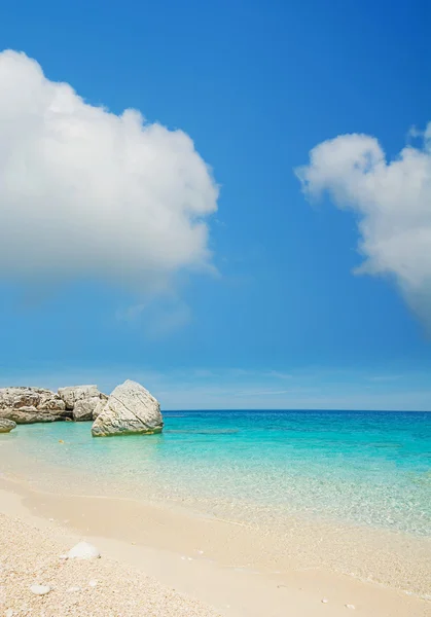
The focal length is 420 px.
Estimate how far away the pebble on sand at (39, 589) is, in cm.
449.2
